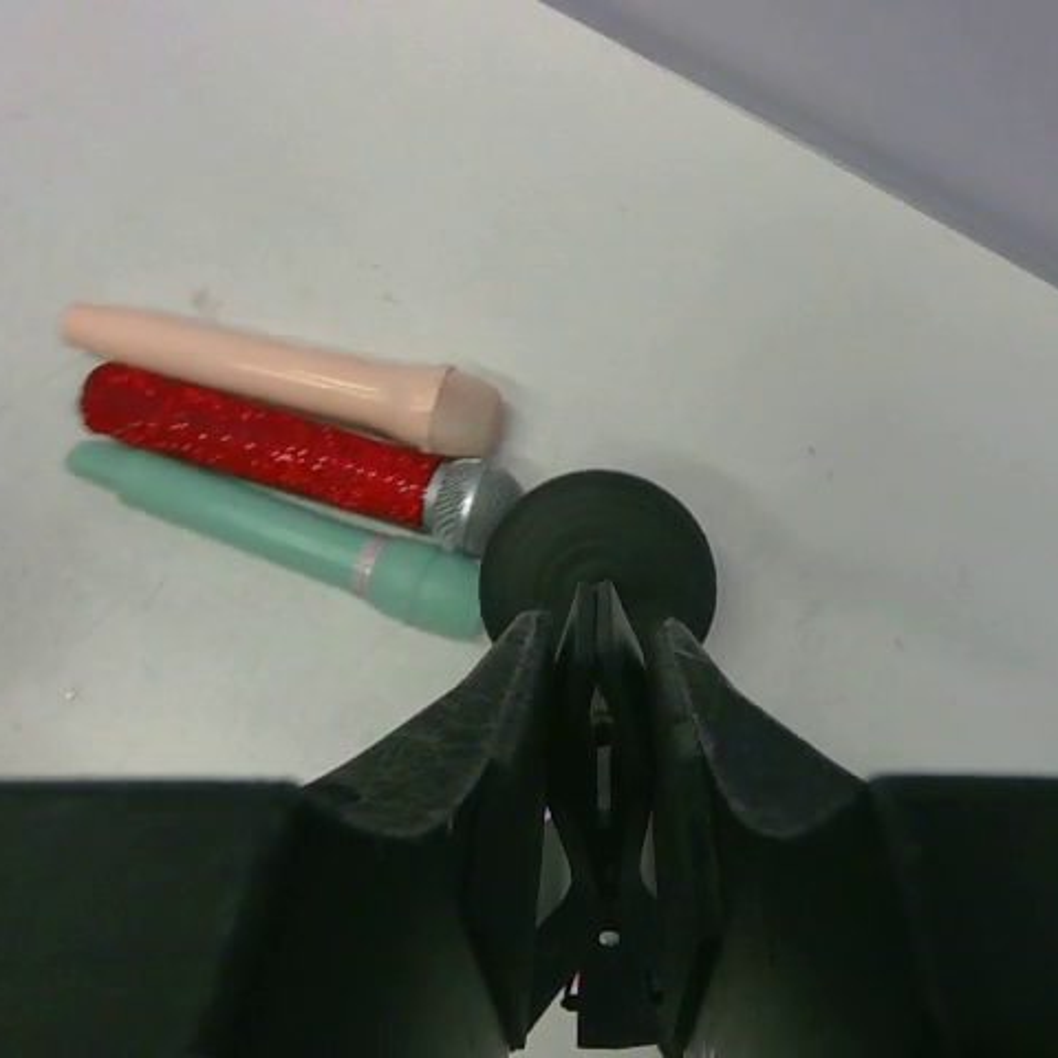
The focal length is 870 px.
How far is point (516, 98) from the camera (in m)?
0.513
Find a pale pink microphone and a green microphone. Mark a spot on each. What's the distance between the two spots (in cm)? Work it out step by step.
Pale pink microphone: pixel (437, 408), depth ≈ 44.3 cm
Green microphone: pixel (424, 585), depth ≈ 43.6 cm
Gap in the image plane ≈ 9.0 cm
Depth gap = 44.3 − 43.6 = 0.7 cm
Distance = √(gap in the image plane² + depth gap²) = √(9.0² + 0.7²) = 9.0 cm
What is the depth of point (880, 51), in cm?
45.3
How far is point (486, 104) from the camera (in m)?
0.511
